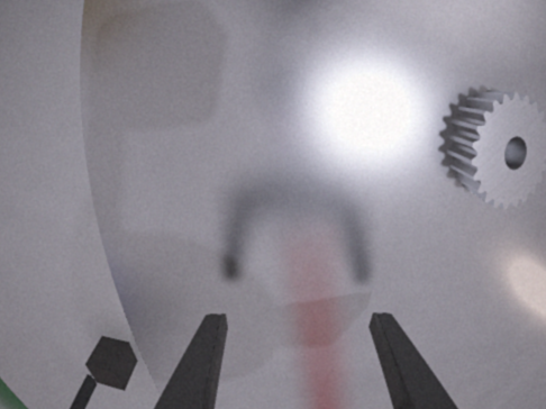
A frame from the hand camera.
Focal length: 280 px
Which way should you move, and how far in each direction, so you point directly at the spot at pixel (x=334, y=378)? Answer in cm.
right: 2.4, down: 6.9
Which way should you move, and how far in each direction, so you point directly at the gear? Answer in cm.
right: 6.6, up: 7.6
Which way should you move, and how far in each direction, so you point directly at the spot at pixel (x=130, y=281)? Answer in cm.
left: 8.2, up: 0.5
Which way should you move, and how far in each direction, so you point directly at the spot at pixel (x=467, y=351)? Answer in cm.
right: 11.8, down: 6.0
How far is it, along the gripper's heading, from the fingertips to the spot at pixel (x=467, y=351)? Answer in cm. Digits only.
1.2
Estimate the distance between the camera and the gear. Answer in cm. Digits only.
7.8
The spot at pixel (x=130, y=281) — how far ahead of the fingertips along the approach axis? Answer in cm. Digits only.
1.7
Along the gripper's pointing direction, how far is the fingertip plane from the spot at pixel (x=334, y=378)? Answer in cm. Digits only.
1.4
